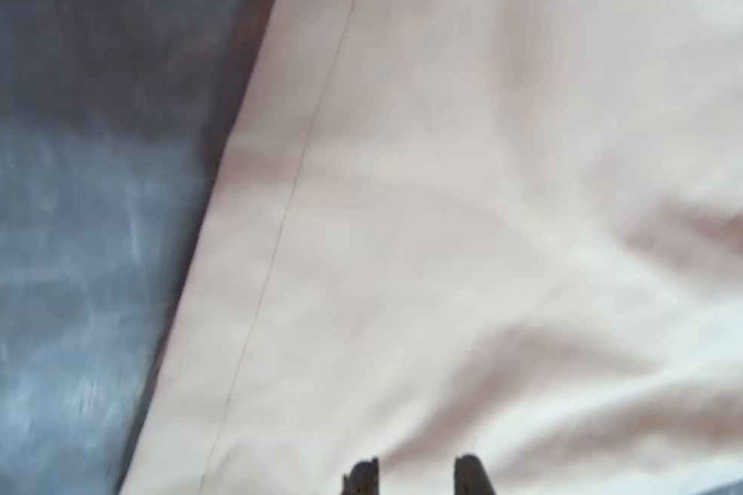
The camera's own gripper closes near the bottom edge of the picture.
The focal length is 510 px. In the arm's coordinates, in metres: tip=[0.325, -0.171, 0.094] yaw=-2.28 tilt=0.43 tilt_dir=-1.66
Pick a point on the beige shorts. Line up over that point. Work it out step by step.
Beige shorts: at (561, 139)
Going straight down, the gripper lands at: (326, 307)
Gap right in the image ≈ 0.085 m
Gap up in the image ≈ 0.049 m
Image right, in the arm's axes = (cos(yaw), sin(yaw)) = (cos(-2.28), sin(-2.28)) = (-0.651, -0.759)
Image up, in the arm's axes = (-sin(yaw), cos(yaw)) = (0.759, -0.651)
Move = gap right * image right + gap up * image up = 0.085 * (-0.651, -0.759) + 0.049 * (0.759, -0.651) = (-0.018, -0.096) m
New position = tip + move = (0.325, -0.171) + (-0.018, -0.096) = (0.307, -0.267) m
Length of the move = sqrt((-0.018)^2 + (-0.096)^2) = 0.098 m
Lined up before moving (within 0.02 m)? 0.098 >= 0.02, so no
